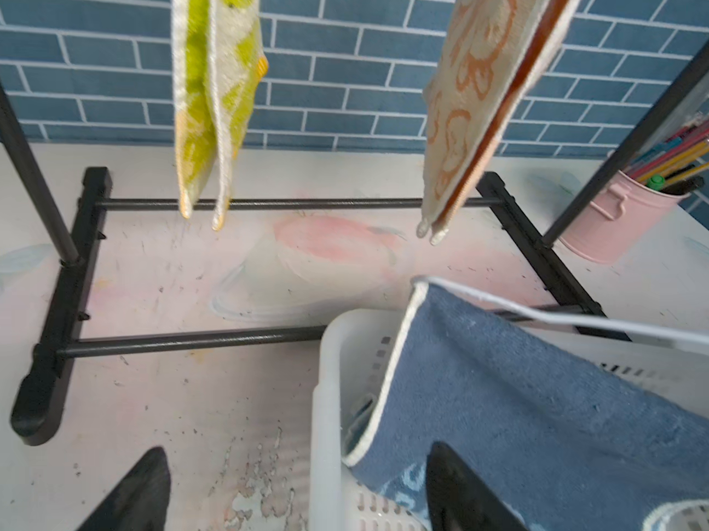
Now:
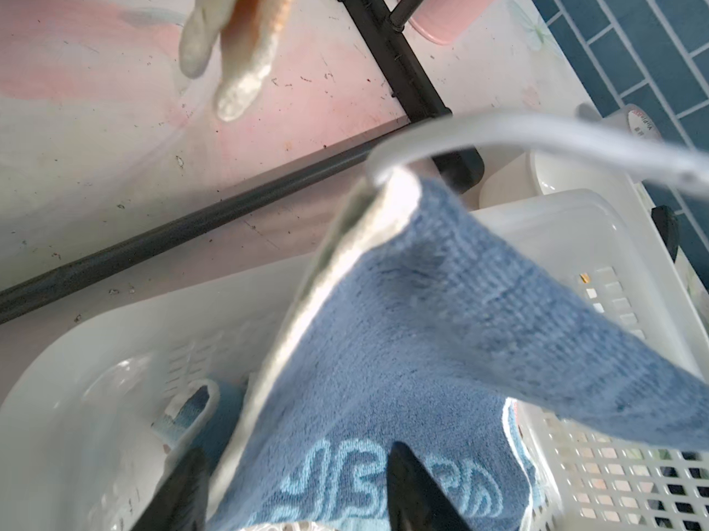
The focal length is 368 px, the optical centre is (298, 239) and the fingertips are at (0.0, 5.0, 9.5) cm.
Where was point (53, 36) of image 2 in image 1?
[337, 234]
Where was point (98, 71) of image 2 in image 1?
[354, 250]
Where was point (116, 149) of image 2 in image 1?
[356, 284]
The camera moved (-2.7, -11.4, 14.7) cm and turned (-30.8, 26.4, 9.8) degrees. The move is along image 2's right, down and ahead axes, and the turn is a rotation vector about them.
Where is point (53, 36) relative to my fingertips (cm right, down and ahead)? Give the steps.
In image 1: (337, 234)
Lens distortion: small
Corrected for the turn = (337, 234) rotated by (30.8, -26.4, -9.8) degrees = (125, 10)
Disparity in x = 125 - 53 = 72 px
Pixels from centre = 125 - 298 = -173 px
Depth = (focal length * move right - pixels from centre * move ahead) / disparity = (368 * (-2.7) - (-173) * 14.7) / 72 = (-993.6 - (-2543.1)) / 72 = 1549.5 / 72 = 21.5 cm
Right of the camera ≈ -14.3 cm
Down from the camera ≈ -11.1 cm
Offset = (right, down, depth) - fingertips = (-14.3, -11.1, 21.5) - (0.0, 5.0, 9.5) = (-14.3, -16.1, 12.0) cm
Between the fingers? no
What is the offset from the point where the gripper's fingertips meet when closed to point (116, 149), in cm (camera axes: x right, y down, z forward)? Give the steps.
In image 1: (356, 284)
Lens distortion: small, but non-square pixels can throw off triangulation
Estimated depth ≈ 21.6 cm
Right of the camera ≈ -10.6 cm
Down from the camera ≈ -5.0 cm
Offset = (right, down, depth) - fingertips = (-10.6, -5.0, 21.6) - (0.0, 5.0, 9.5) = (-10.6, -10.0, 12.1) cm
Between the fingers? no
